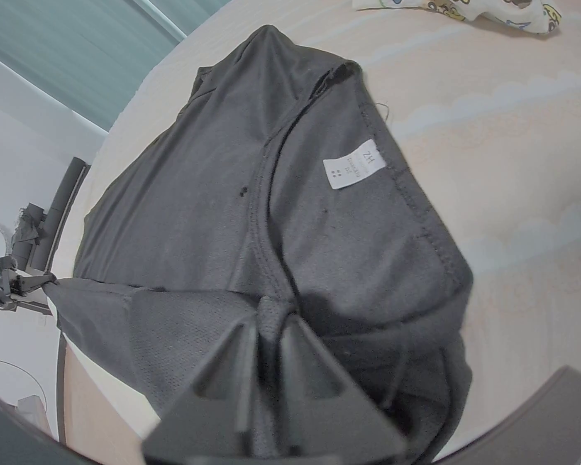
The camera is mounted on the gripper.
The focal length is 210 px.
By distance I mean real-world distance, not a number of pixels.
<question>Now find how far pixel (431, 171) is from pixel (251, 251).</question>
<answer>10.4 cm</answer>
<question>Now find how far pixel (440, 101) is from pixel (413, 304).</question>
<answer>11.1 cm</answer>
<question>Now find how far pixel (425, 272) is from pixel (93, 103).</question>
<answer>265.5 cm</answer>
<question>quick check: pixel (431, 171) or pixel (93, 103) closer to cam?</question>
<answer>Pixel (431, 171)</answer>
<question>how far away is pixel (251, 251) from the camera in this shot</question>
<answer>12.3 cm</answer>
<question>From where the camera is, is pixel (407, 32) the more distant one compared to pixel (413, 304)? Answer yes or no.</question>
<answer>Yes</answer>
